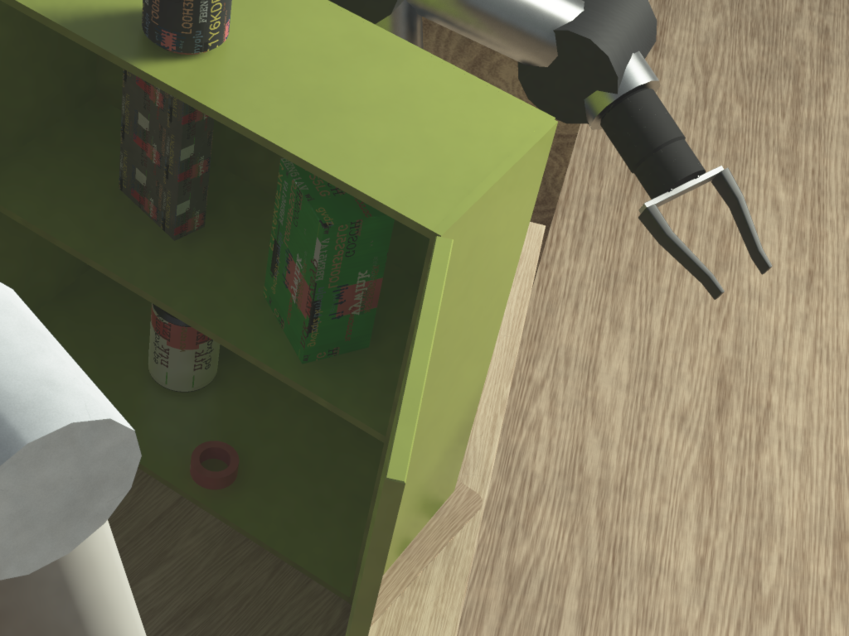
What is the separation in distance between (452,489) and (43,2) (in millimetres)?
658

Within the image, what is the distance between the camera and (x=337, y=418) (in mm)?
1745

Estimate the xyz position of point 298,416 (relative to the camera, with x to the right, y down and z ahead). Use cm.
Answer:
(-13.4, 10.6, 173.8)

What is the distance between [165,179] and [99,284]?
1.176 ft

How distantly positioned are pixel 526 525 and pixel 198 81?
1.571 meters

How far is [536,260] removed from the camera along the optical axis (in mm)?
1984

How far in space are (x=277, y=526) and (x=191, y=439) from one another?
5.50 inches

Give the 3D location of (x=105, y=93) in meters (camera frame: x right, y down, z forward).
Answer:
(-0.325, -0.229, 1.657)

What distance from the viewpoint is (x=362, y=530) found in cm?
164.7

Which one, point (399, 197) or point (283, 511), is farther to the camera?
point (283, 511)

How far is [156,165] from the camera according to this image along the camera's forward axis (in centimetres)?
150.4

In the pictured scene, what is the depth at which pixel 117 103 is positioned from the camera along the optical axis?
1656 mm

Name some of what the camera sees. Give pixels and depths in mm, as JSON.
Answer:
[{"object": "box", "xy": [324, 265], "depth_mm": 1372}]

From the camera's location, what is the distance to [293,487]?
1.671 meters

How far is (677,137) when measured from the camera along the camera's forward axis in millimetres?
1583

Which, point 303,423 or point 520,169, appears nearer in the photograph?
point 520,169

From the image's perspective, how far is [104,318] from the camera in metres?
1.791

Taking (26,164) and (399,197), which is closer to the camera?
(399,197)
